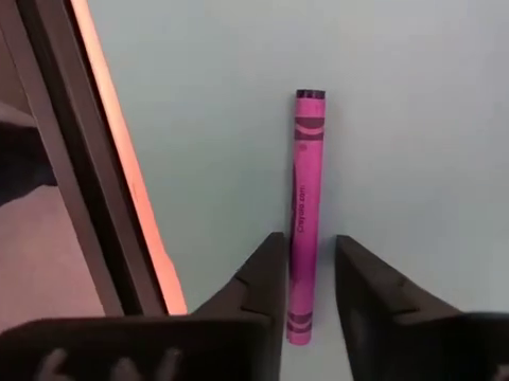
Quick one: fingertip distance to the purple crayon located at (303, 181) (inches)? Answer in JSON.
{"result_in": 1.0}
